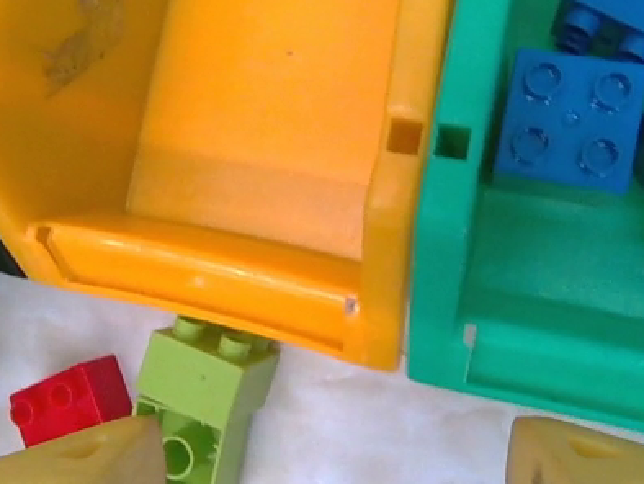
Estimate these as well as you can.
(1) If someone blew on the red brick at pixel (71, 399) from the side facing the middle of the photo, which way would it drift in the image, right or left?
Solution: left
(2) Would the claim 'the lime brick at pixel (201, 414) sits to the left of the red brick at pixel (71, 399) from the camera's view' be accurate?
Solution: no
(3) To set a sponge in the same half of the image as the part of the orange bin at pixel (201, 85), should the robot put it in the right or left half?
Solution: left
